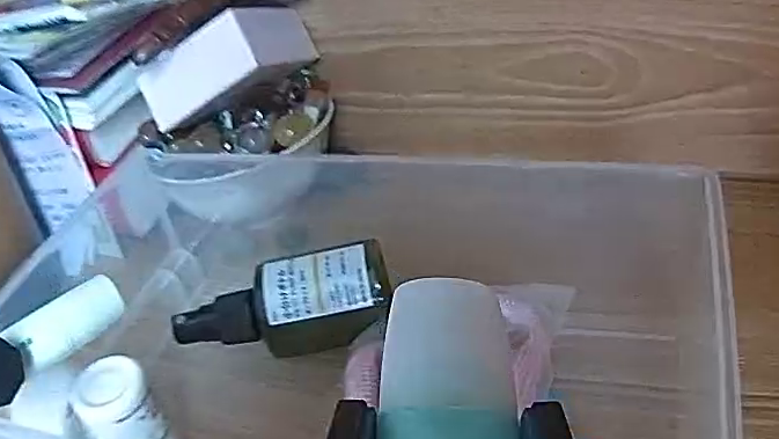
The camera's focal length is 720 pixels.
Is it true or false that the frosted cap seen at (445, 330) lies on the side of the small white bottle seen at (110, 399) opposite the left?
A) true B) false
A)
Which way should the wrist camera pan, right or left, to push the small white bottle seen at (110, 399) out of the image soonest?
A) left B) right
B)
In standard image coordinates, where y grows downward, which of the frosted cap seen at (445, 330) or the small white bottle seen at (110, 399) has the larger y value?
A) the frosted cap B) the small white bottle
B)
